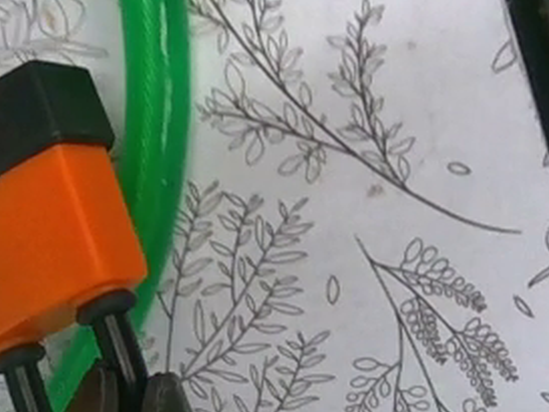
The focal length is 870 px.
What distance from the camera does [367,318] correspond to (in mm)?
179

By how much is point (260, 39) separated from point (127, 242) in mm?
49

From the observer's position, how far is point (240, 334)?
182 millimetres

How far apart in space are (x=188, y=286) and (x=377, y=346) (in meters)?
0.04

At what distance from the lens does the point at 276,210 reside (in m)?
0.18

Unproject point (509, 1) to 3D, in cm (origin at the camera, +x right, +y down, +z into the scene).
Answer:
(4.1, -3.6, 16.4)

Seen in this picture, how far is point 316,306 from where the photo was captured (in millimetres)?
179

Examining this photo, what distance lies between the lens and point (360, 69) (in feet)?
0.55

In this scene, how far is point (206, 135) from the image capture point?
0.17 m

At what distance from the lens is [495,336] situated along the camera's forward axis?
177mm

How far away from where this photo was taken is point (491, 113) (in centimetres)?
16.8

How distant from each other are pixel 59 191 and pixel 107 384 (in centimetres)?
3.4

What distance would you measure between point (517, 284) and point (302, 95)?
5.5cm

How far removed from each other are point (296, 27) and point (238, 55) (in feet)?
0.04

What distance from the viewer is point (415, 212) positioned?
17.4 cm

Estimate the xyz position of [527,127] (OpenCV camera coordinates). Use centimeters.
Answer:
(4.6, -1.4, 16.8)

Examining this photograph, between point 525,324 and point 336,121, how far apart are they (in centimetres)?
5.4

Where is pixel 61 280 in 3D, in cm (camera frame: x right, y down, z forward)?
(-3.6, 1.2, 14.0)
